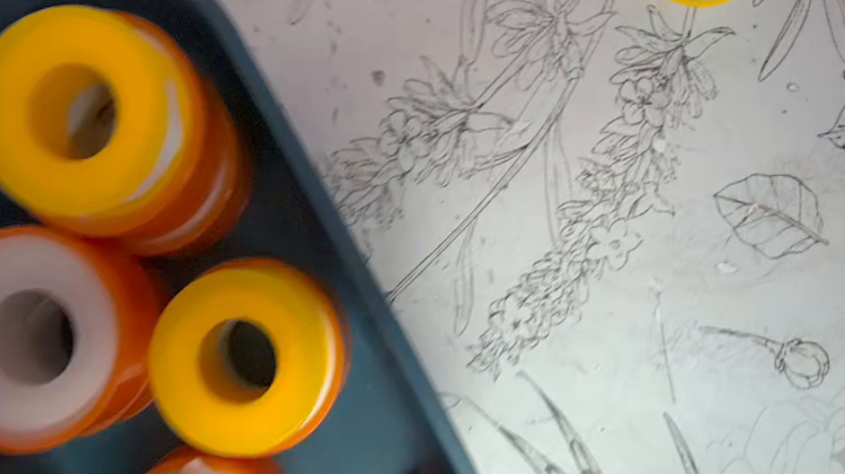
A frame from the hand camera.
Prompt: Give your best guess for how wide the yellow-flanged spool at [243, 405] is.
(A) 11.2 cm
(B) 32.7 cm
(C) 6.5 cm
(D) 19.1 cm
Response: (C)

